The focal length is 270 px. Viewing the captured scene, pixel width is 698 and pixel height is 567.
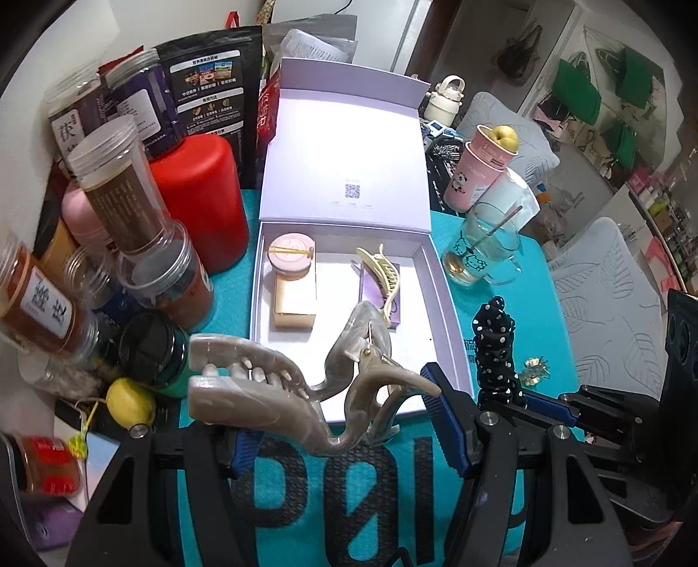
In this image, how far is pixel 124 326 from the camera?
18.8cm

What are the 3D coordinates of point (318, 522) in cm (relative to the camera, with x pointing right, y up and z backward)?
(-3.0, -23.2, -19.9)

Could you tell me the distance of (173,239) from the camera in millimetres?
196

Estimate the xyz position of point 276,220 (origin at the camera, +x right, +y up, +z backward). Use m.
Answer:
(-0.082, 0.087, -0.295)

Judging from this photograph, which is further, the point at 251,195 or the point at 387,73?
the point at 251,195

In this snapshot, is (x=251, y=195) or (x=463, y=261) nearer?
(x=463, y=261)

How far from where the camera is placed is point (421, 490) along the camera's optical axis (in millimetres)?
234

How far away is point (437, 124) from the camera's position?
0.554m

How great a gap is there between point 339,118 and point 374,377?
35.9cm

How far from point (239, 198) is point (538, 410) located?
0.336 m

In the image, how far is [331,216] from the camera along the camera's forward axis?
0.309 meters

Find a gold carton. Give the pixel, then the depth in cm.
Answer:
(295, 296), 27.4 cm

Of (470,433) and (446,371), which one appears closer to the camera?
(470,433)

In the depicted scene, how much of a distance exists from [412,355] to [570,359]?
35.3cm

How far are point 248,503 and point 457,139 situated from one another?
2.923 ft

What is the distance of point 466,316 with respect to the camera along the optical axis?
1.186ft

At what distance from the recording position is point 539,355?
1.176ft

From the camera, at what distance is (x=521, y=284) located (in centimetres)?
42.2
